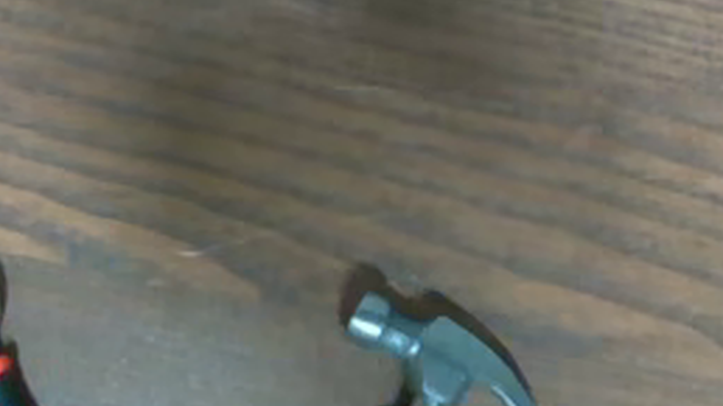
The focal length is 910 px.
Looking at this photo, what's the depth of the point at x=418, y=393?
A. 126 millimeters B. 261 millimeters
B.
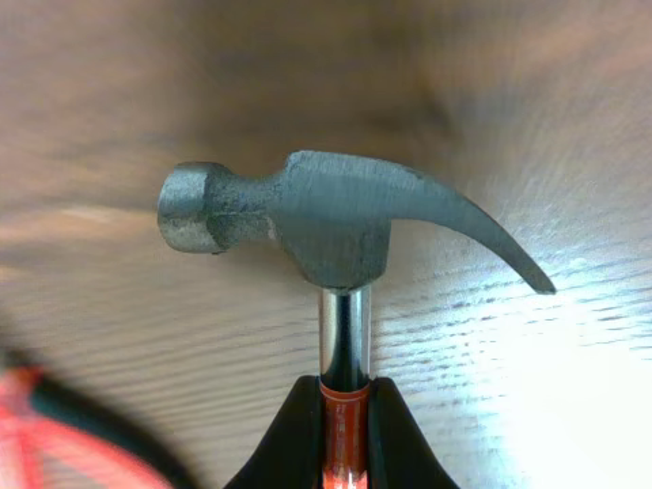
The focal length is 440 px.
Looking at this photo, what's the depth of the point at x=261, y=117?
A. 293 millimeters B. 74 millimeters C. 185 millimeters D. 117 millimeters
D.
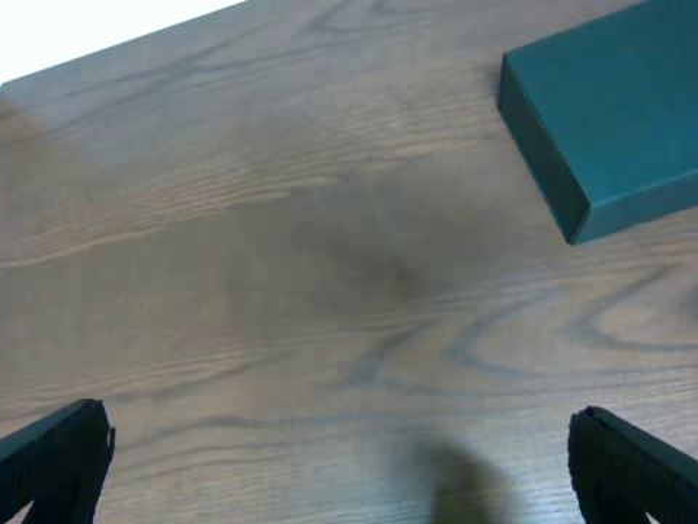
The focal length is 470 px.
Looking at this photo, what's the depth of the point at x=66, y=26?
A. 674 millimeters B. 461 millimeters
A.
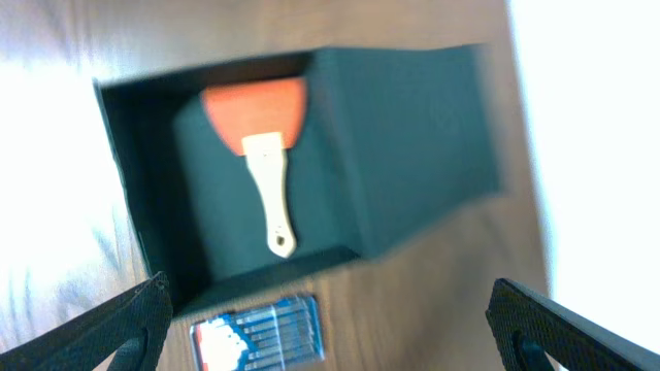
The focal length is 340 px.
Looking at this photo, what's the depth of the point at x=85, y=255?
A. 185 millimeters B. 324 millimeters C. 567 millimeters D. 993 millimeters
B.
